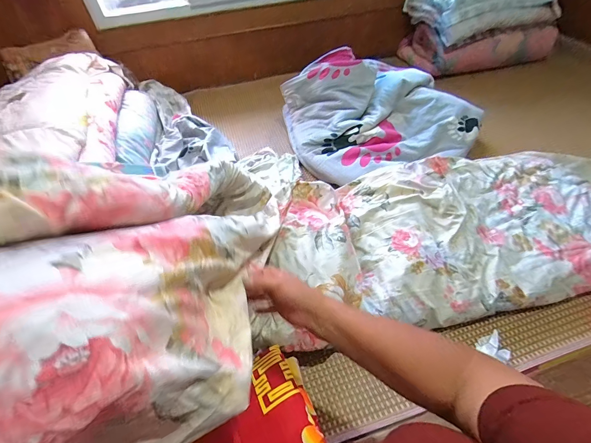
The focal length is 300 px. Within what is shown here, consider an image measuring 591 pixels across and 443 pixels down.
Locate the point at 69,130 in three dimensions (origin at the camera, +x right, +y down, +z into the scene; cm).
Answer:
(-66.8, -27.0, 87.4)

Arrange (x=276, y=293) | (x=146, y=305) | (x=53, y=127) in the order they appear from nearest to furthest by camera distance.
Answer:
(x=146, y=305) < (x=276, y=293) < (x=53, y=127)

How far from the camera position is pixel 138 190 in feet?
1.218

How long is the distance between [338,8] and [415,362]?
1.691m

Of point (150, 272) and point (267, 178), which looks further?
point (267, 178)

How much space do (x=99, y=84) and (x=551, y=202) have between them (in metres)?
1.580

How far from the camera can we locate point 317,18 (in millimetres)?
1507

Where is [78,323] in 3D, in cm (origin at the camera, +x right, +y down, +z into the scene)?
(-15.7, 7.3, 21.3)

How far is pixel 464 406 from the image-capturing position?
0.976 ft

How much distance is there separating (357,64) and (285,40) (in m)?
0.652

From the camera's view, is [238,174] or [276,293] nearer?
[276,293]

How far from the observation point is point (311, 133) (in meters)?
1.126

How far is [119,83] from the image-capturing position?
48.19 inches

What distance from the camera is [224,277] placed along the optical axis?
0.393 metres

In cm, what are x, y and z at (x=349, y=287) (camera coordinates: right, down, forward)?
(12.7, 15.4, 69.1)

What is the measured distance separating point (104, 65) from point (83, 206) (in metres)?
1.261

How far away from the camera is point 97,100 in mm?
1023

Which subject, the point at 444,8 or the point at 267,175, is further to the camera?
the point at 444,8

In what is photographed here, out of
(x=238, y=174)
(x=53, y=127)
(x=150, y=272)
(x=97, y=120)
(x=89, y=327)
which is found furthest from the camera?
(x=97, y=120)

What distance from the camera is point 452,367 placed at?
31.4cm

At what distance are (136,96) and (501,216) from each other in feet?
4.788

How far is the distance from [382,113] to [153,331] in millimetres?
1096

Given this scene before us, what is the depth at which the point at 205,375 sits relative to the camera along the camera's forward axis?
258 millimetres
